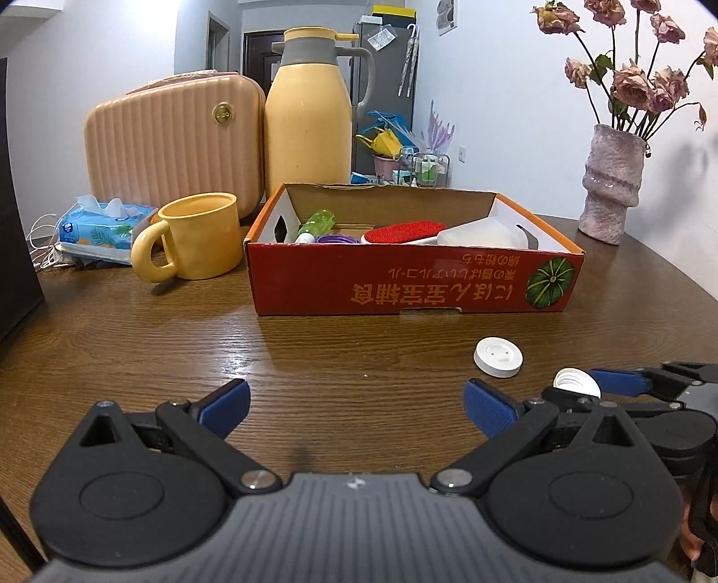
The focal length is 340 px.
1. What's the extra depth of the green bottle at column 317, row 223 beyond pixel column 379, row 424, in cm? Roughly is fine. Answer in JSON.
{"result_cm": 21}
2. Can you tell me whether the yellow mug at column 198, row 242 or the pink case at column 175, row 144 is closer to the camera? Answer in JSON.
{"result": "yellow mug"}
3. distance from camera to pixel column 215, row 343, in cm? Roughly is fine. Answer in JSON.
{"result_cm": 26}
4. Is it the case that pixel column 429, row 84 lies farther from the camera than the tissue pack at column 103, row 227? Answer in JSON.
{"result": true}
